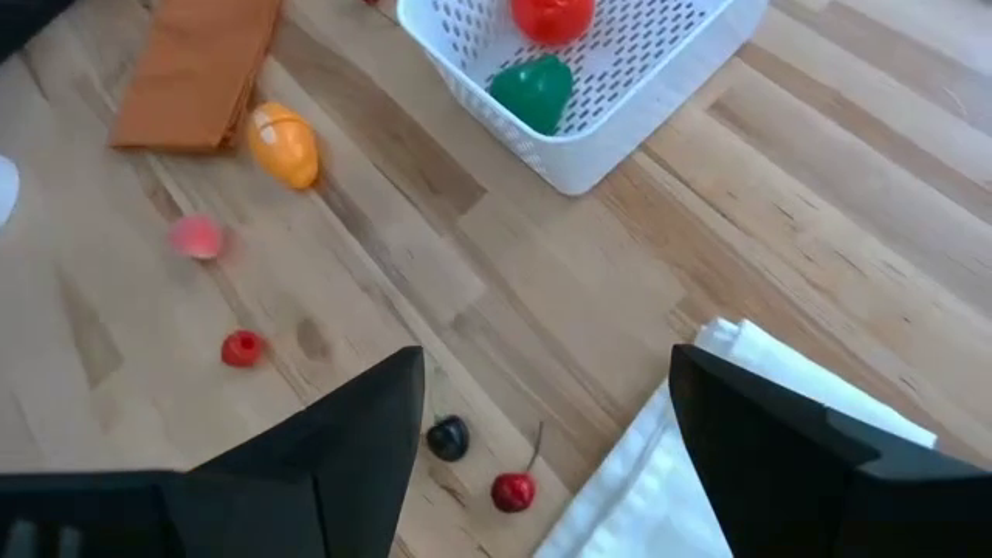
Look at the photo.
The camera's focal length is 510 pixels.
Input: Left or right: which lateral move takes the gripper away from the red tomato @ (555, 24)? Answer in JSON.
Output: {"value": "left"}
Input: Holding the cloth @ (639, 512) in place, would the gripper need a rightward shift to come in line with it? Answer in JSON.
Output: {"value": true}
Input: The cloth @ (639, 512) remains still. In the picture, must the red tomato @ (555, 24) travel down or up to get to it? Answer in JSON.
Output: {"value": "down"}
